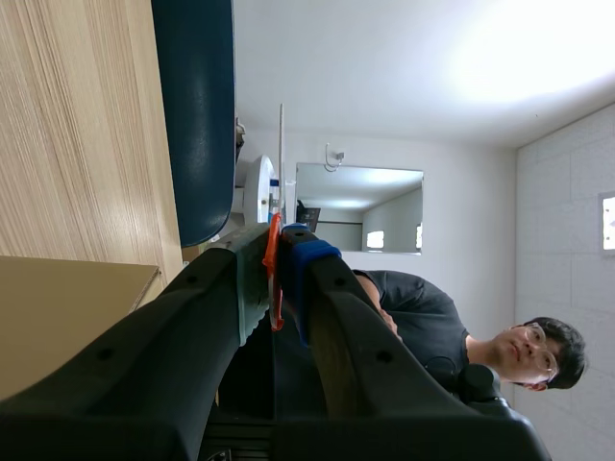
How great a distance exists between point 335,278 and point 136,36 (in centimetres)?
40.2

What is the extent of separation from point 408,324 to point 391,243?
2.105 metres

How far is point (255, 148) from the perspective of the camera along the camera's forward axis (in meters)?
2.725

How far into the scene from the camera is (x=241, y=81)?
6.707 ft

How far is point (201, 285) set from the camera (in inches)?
3.34

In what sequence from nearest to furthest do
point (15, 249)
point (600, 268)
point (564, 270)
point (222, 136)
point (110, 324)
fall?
1. point (110, 324)
2. point (15, 249)
3. point (222, 136)
4. point (600, 268)
5. point (564, 270)

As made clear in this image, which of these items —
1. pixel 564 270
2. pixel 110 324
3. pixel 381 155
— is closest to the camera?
pixel 110 324

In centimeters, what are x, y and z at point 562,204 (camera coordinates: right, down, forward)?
(153.8, -15.0, 229.4)

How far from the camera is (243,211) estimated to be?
2511 mm

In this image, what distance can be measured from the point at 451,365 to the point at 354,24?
51.81 inches

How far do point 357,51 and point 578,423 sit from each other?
2318 mm

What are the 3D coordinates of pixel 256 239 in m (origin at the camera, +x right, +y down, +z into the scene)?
(-0.017, 0.003, 0.111)

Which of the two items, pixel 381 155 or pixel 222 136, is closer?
pixel 222 136

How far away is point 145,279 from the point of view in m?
0.194

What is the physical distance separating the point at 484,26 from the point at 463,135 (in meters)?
1.228

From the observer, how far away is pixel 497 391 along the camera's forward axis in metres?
0.934

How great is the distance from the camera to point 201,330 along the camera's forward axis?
8.0 cm

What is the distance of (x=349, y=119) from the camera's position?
2.477 m

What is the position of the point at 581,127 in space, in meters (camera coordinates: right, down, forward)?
(1.579, -0.595, 2.182)

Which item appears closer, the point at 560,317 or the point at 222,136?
the point at 222,136

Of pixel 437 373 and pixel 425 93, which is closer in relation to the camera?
pixel 437 373

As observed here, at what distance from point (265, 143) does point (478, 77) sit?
146.5 cm

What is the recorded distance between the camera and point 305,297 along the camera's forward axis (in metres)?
0.099
